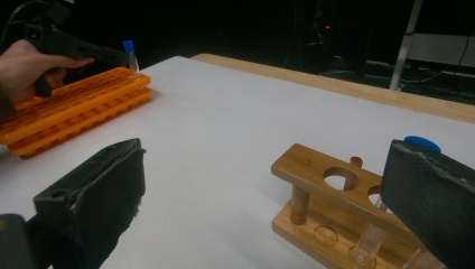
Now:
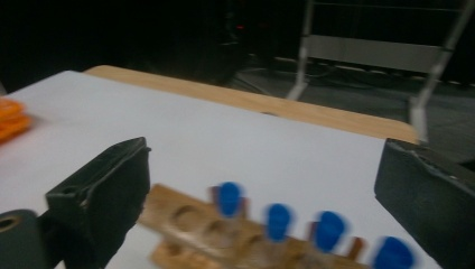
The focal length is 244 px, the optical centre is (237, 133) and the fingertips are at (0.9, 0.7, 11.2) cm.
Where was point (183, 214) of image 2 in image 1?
[327, 176]
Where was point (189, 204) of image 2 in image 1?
[339, 166]
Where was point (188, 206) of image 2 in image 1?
[338, 168]
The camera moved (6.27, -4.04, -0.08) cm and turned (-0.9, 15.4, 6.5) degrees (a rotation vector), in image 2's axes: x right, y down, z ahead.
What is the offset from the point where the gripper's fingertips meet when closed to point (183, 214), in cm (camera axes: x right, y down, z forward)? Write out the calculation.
In image 1: (327, 176)
Lens distortion: small
With the camera's turn undone = (327, 176) rotated by (0.9, -15.4, -6.5) degrees = (261, 163)
Disparity in x = 261 − 183 = 78 px
Pixels from centre = 261 − 237 = 24 px
Depth = (focal length × move right − pixels from centre × move ahead) / disparity = (244 × 6.27 − 24 × (-0.08)) / 78 = (1529.88 − (-1.92)) / 78 = 1531.8 / 78 = 19.6 cm
Right of the camera = (x − centre x) × depth / focal length = (183 − 237) × 19.6 / 244 = -4.3 cm
Down from the camera = (y − centre y) × depth / focal length = (214 − 133) × 19.6 / 244 = 6.5 cm
From the fingertips = (right, down, depth) − fingertips = (-4.3, 6.5, 19.6) − (0.9, 0.7, 11.2) = (-5.2, 5.8, 8.4) cm
Between the fingers? no
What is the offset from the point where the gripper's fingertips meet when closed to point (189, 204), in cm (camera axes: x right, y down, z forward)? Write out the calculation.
In image 1: (339, 166)
Lens distortion: small
With the camera's turn undone = (339, 166) rotated by (0.9, -15.4, -6.5) degrees = (271, 153)
Disparity in x = 271 − 189 = 82 px
Pixels from centre = 271 − 237 = 34 px
Depth = (focal length × move right − pixels from centre × move ahead) / disparity = (244 × 6.27 − 34 × (-0.08)) / 82 = (1529.88 − (-2.72)) / 82 = 1532.6 / 82 = 18.7 cm
Right of the camera = (x − centre x) × depth / focal length = (189 − 237) × 18.7 / 244 = -3.7 cm
Down from the camera = (y − centre y) × depth / focal length = (204 − 133) × 18.7 / 244 = 5.4 cm
From the fingertips = (right, down, depth) − fingertips = (-3.7, 5.4, 18.7) − (0.9, 0.7, 11.2) = (-4.6, 4.7, 7.5) cm
Between the fingers? no
